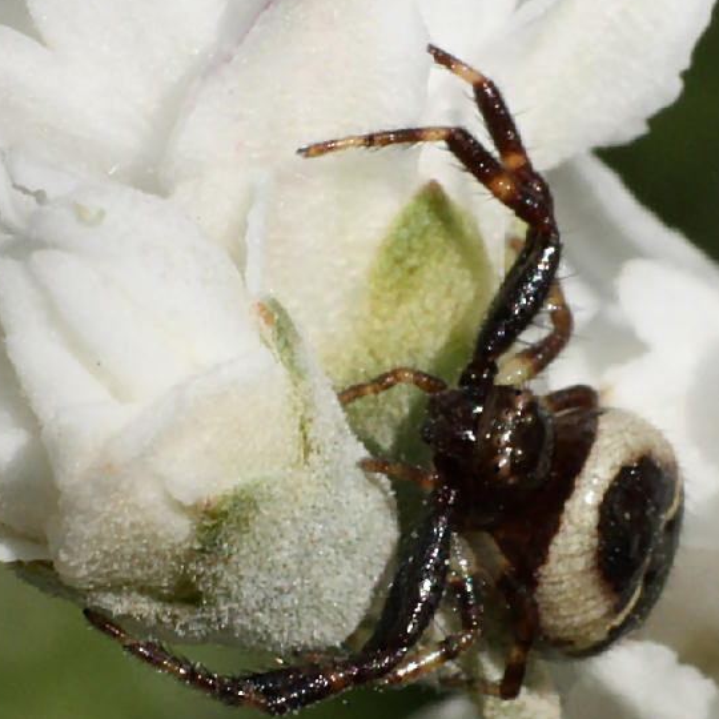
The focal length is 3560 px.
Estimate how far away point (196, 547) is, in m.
0.076
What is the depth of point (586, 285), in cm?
9.2
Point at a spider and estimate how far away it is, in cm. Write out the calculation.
Position in the image: (495, 477)
Edges: (448, 678), (495, 89)
Span in the image = sqrt((495 - 448)^2 + (678 - 89)^2) = 591 px
Physical span: about 1.4 cm
Depth = focal length * physical span / span in the image = 3560 * 1.4 / 591 = 8.4 cm
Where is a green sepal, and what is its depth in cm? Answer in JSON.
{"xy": [414, 313], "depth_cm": 8.1}
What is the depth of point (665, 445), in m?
0.087
